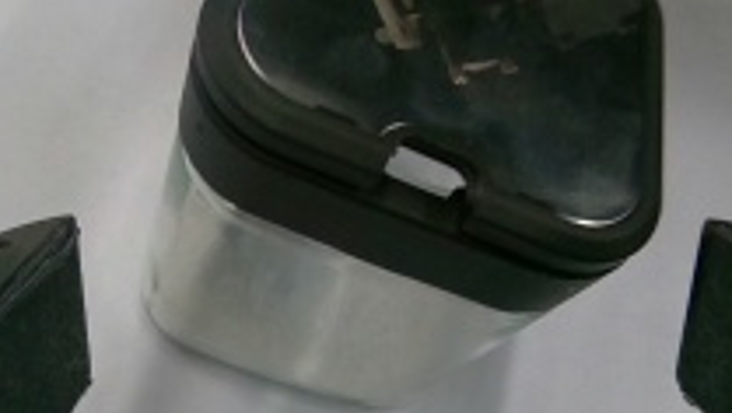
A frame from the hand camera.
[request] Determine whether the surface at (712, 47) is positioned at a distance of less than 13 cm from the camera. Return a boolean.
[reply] false
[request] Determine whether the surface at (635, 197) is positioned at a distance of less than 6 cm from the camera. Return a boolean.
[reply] false
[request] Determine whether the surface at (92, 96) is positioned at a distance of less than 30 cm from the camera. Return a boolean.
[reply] true
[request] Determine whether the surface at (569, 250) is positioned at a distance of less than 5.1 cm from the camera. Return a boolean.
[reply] false
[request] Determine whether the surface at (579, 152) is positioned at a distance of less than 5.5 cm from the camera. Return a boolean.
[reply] false
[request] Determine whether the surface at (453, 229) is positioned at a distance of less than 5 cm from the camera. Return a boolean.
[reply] false
